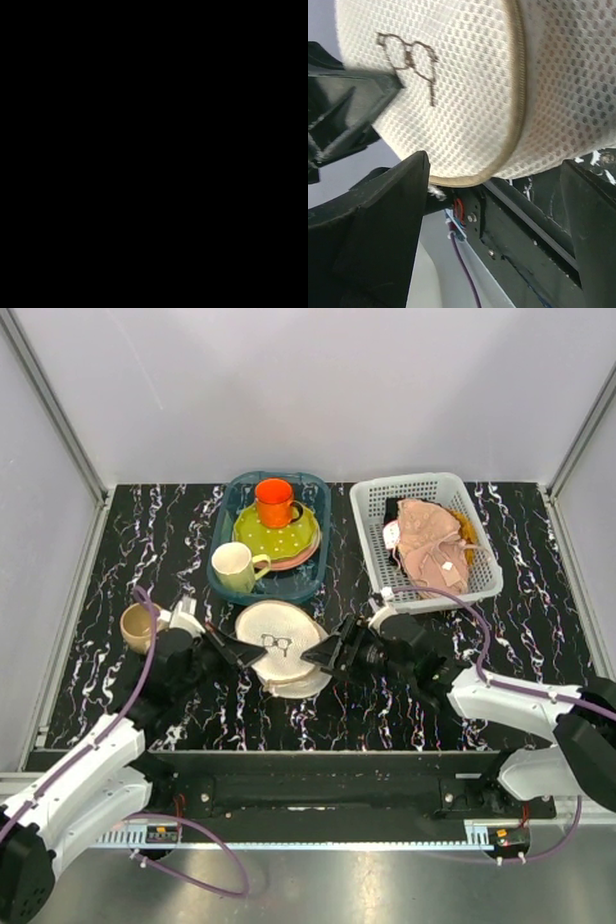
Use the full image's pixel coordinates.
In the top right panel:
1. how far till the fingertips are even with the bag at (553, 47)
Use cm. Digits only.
2.9
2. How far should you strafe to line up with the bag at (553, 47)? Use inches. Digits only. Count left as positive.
-1.1
